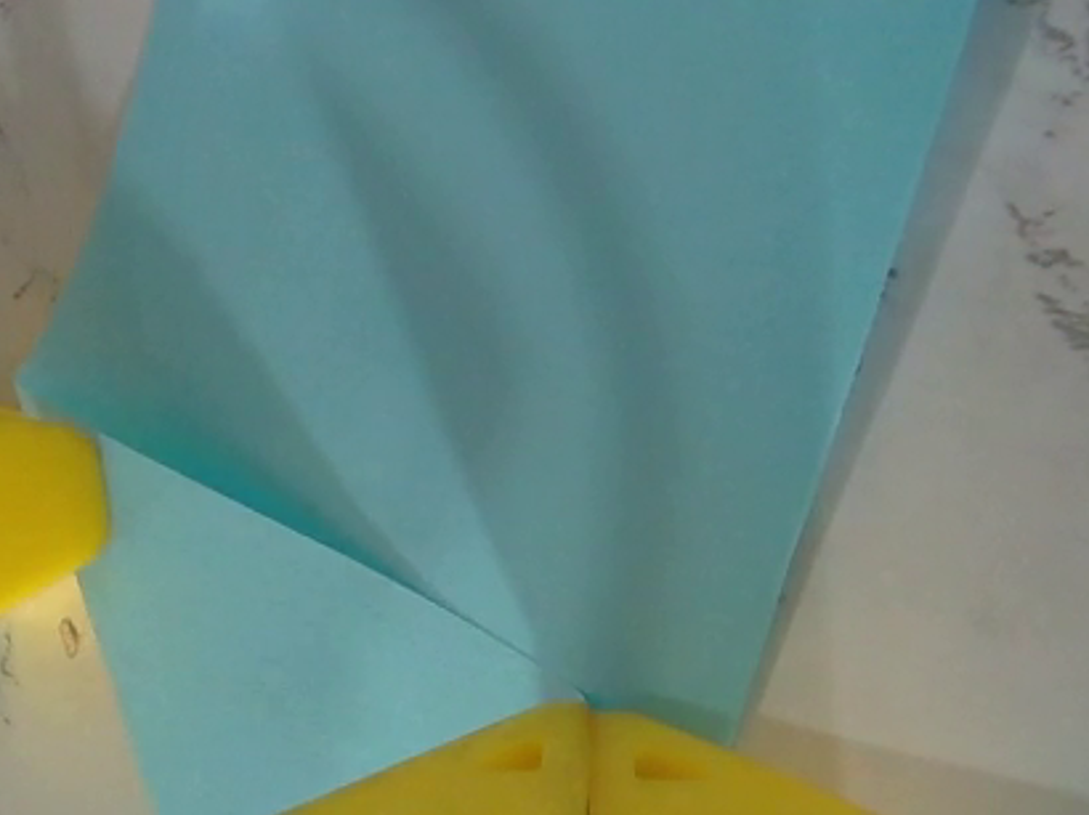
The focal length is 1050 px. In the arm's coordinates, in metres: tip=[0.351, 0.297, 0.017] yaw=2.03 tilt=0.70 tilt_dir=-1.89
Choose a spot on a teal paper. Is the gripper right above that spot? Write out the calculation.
Teal paper: at (559, 33)
Going straight down, the gripper lands at: (609, 754)
Offset right in the image ≈ -0.004 m
Offset up in the image ≈ 0.067 m
Image right, in the arm's axes = (cos(yaw), sin(yaw)) = (cos(2.03), sin(2.03)) = (-0.443, 0.896)
Image up, in the arm's axes = (-sin(yaw), cos(yaw)) = (-0.896, -0.443)
Move = offset right * image right + offset up * image up = -0.004 * (-0.443, 0.896) + 0.067 * (-0.896, -0.443) = (-0.058, -0.033) m
Goal = tip + move = (0.351, 0.297) + (-0.058, -0.033) = (0.293, 0.264) m
Distance to move = sqrt((-0.058)^2 + (-0.033)^2) = 0.067 m
Lined up (within 0.02 m)? 0.067 >= 0.02, so no
